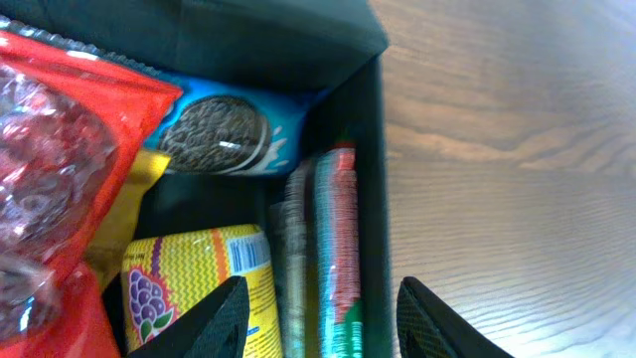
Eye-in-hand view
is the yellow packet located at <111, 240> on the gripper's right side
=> No.
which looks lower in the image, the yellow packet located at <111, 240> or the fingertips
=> The fingertips.
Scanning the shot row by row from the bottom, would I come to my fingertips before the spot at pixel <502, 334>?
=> No.
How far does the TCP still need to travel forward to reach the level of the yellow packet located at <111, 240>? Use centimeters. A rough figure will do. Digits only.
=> 3
